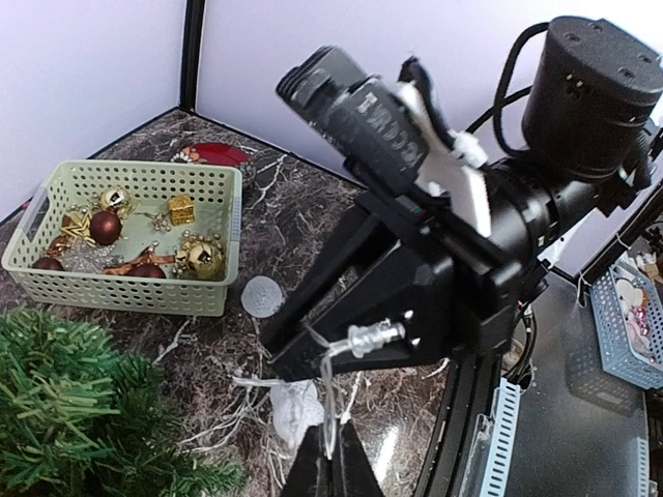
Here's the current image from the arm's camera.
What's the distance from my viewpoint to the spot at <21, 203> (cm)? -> 46.6cm
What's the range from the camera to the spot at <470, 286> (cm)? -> 13.3cm
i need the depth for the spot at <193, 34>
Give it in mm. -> 654mm
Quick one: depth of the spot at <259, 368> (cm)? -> 39.7cm
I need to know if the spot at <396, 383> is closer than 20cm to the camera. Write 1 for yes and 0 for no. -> 0
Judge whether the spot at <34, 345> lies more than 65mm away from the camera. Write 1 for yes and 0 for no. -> 1
